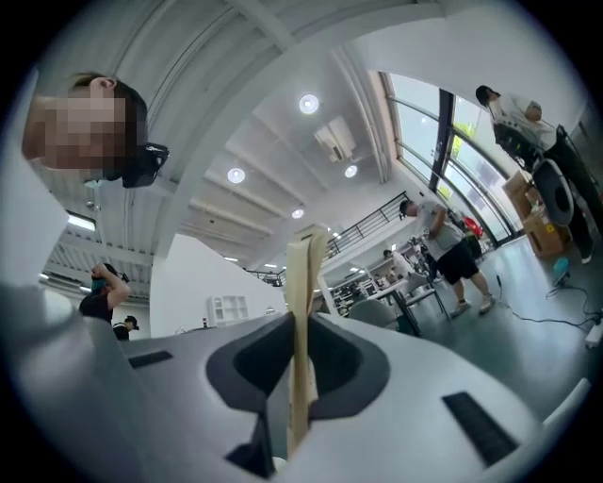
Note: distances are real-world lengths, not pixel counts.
Straight-line distance, pixel (243,166) to pixel (252,305): 16.5 ft.
Straight-line distance, pixel (271,153) to pixel (398,137): 14.9 ft.
Straight-line distance, pixel (177,182) to pixel (254,289): 12.2 ft.
From where the picture was taken, pixel (220,198) is about 18.6 ft away.
Measured from the camera, pixel (252,305) is 12.6 ft away.
The distance between the lens and pixel (243,166) is 16.1 ft.
